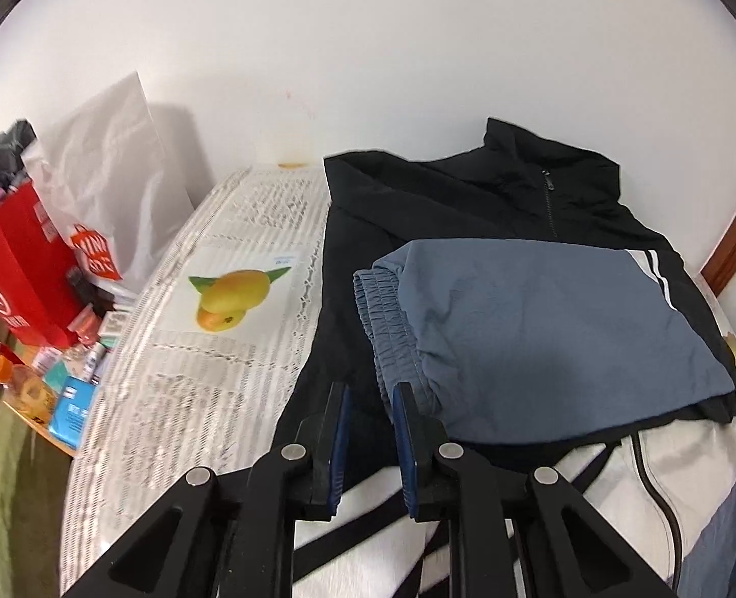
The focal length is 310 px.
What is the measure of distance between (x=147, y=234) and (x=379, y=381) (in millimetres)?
359

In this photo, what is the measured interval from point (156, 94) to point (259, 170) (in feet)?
0.661

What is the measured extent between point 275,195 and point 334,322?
189 millimetres

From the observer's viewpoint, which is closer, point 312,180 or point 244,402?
point 244,402

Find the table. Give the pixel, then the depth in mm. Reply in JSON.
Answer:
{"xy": [213, 366], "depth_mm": 179}

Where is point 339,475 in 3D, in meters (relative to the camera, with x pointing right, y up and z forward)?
(-0.008, -0.048, 0.075)

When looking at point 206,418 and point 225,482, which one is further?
point 206,418

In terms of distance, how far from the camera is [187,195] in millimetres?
372

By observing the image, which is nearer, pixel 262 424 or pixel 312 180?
pixel 262 424

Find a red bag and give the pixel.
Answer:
(24, 269)

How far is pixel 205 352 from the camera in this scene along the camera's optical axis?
7.27 inches

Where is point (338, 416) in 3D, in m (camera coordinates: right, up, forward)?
(-0.009, -0.037, 0.093)

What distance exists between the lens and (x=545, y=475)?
0.061 m

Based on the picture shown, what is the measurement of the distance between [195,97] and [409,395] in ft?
1.372

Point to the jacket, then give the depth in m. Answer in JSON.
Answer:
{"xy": [482, 223], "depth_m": 0.256}

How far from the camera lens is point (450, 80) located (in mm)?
279

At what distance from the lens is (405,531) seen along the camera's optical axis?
0.368 ft

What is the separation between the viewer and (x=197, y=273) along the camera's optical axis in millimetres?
231

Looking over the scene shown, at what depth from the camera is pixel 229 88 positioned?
0.945 ft

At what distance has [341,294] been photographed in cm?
20.8

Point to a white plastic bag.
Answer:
[116, 162]
